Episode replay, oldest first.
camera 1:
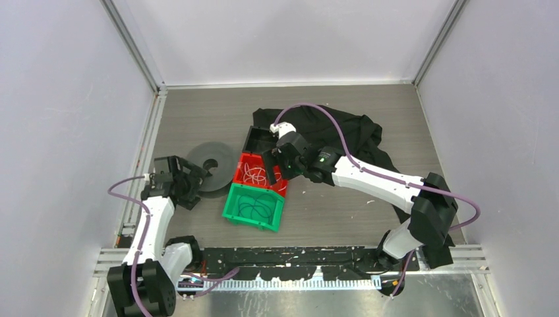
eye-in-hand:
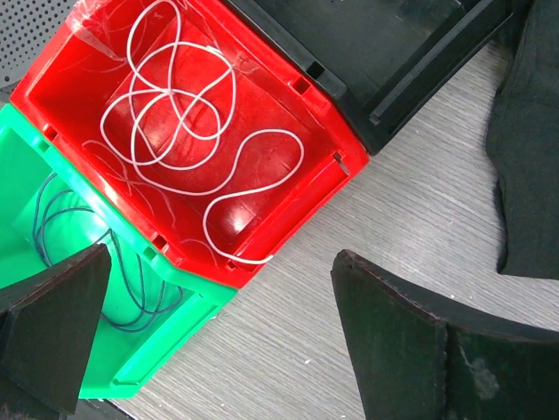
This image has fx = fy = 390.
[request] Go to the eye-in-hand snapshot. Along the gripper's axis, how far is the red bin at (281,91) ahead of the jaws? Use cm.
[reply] 11 cm.
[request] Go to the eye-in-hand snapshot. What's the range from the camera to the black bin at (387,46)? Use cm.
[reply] 25 cm.
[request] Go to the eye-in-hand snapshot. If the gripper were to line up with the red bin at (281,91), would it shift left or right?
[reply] Right.
